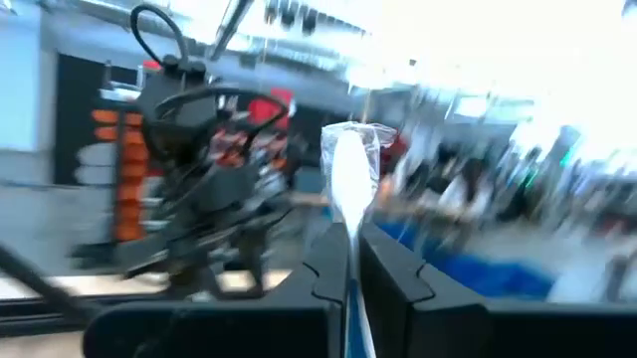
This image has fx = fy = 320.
Of the wrapped toothbrush at (350, 169) and the surface at (412, 265), the camera is closer to the surface at (412, 265).
The estimated distance from the surface at (567, 97) to the wrapped toothbrush at (350, 169) is 5.2 m.
From the lens, the surface at (68, 193) is about 3.5 m away.
The surface at (567, 97) sits 4.1 m from the camera.
